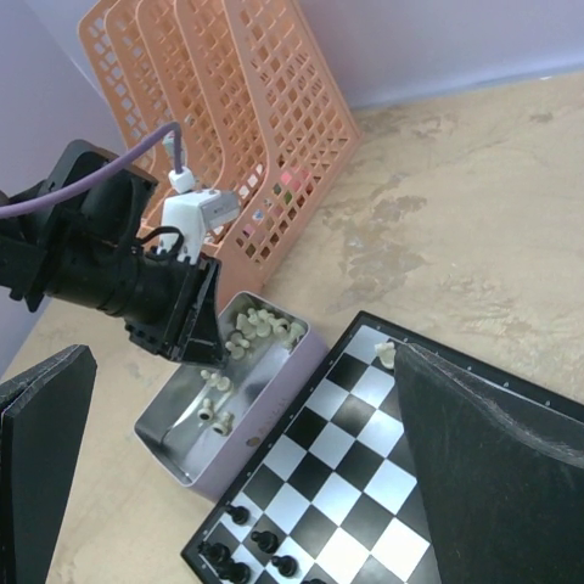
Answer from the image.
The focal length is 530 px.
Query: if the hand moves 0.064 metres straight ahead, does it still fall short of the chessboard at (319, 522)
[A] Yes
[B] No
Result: [B]
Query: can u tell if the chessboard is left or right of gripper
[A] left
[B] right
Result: [B]
